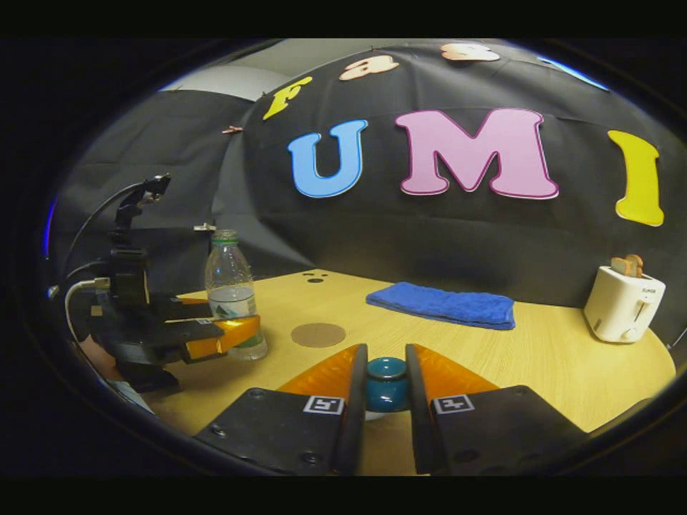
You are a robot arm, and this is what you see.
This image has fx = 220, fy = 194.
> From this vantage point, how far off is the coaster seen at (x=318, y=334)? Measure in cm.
37.7 cm
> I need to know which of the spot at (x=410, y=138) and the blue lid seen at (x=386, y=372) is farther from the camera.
The spot at (x=410, y=138)
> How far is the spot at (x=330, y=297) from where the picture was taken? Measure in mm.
586 mm
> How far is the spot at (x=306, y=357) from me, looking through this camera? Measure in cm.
29.9 cm
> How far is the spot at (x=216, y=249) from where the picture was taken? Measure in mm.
259 mm
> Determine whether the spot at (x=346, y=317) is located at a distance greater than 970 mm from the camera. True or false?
False
